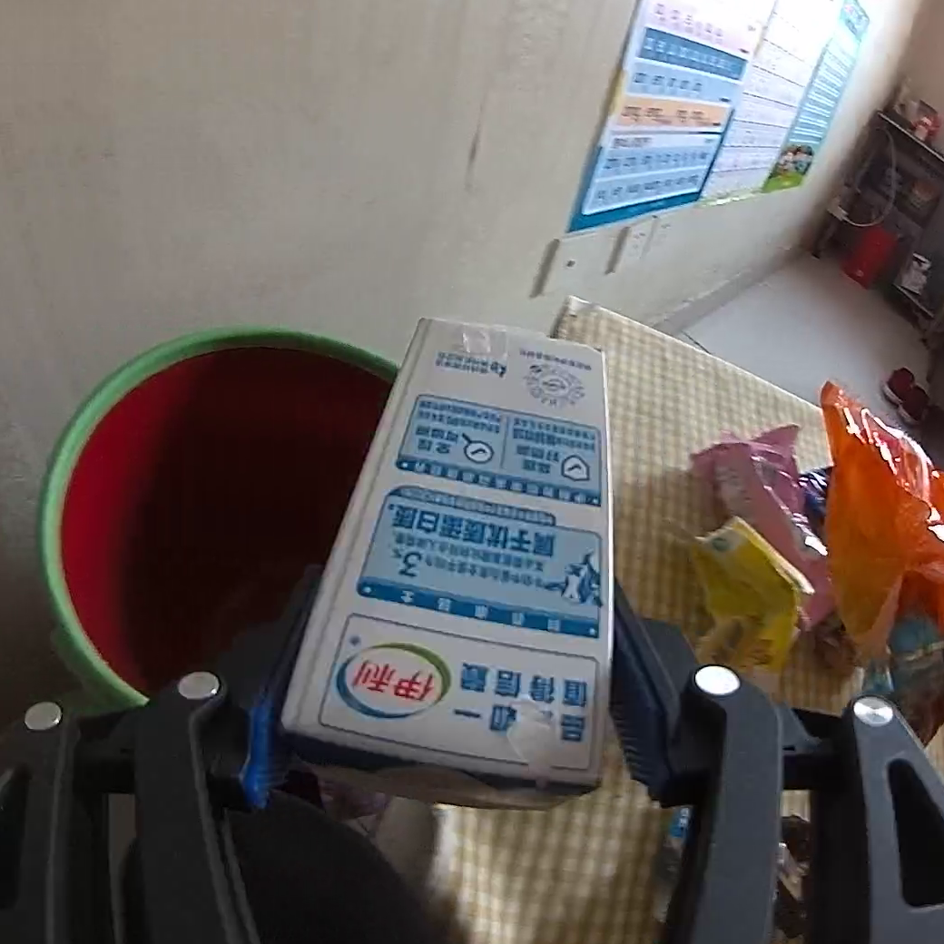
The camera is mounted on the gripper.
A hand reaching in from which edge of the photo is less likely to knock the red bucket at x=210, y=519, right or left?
right
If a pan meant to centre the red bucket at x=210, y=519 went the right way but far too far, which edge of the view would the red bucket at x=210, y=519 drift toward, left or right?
right
